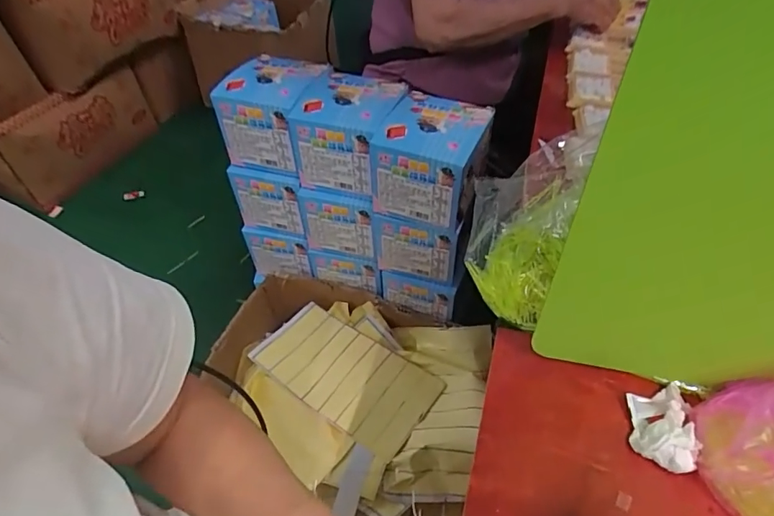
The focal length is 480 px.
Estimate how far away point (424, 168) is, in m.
0.719
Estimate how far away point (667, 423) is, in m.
0.382
